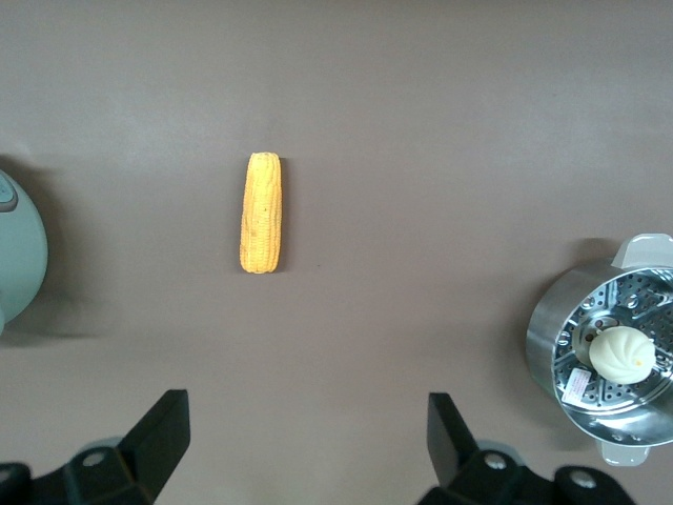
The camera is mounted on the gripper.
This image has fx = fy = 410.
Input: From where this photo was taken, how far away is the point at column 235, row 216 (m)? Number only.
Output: 0.558
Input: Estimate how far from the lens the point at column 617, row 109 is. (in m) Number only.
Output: 0.533
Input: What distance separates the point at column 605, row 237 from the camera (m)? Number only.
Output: 0.559
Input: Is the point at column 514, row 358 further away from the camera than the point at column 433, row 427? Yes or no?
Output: yes
